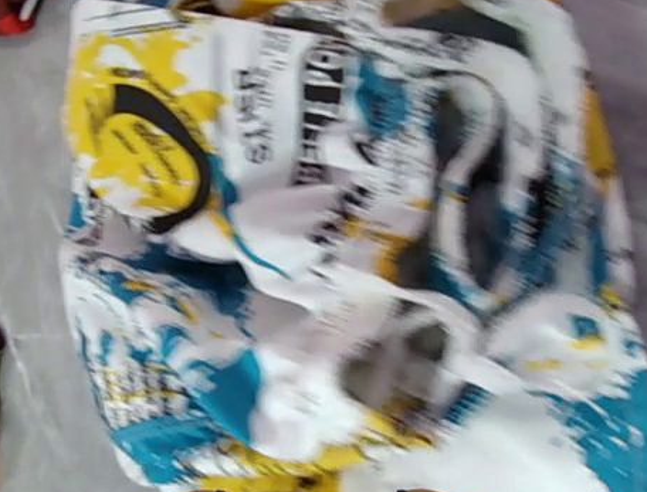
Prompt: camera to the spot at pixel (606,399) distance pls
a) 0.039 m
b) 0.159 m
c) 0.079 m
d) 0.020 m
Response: b

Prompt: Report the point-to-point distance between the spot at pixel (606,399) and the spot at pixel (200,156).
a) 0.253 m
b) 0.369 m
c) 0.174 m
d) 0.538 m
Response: c

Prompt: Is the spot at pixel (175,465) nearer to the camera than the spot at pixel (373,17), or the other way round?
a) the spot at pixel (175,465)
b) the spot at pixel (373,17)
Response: b

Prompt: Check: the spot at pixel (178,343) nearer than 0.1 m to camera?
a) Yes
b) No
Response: b

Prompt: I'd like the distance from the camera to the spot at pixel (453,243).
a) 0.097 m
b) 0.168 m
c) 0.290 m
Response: b

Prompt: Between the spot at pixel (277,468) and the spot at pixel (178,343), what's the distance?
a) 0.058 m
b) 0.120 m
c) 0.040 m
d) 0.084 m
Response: a

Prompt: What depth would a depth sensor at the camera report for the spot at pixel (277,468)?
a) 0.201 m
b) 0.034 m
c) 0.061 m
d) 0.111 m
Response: a

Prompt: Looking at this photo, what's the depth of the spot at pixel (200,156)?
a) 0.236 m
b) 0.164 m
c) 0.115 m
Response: a

